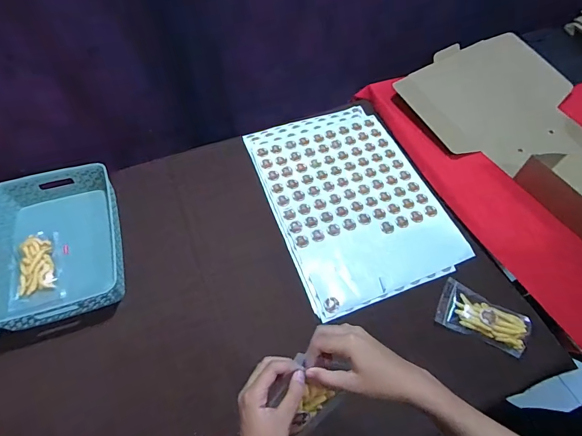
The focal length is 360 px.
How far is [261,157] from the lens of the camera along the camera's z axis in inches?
35.44

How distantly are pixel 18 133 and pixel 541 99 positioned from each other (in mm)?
1231

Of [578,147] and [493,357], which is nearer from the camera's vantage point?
[493,357]

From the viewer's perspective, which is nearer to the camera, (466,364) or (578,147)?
(466,364)

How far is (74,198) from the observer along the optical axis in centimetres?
81.6

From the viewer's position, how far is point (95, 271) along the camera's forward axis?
748 mm

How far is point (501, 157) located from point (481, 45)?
32.4 centimetres

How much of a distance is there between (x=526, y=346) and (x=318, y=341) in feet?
1.670

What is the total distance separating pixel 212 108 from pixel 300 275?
45.1 centimetres

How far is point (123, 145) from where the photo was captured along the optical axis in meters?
0.818

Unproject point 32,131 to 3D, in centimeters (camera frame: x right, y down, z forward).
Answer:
(-51.1, -17.2, 73.5)

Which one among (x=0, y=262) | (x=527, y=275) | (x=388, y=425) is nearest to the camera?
(x=388, y=425)

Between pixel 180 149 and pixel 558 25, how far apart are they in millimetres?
1264

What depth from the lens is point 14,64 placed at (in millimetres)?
646

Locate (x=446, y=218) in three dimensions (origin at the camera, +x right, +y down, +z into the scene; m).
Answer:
(0.357, 0.000, 0.801)

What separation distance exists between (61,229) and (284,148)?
1.725 ft

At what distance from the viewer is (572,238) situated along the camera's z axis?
0.739 metres

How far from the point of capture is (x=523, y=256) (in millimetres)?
811

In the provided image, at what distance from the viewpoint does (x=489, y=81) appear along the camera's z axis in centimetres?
95.4

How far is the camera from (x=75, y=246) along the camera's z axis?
76.0 centimetres

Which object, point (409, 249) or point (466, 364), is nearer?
point (466, 364)

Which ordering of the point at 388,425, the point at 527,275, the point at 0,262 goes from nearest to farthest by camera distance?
the point at 388,425, the point at 0,262, the point at 527,275

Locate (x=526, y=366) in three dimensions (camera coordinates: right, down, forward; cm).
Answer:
(44.6, 28.1, 65.5)
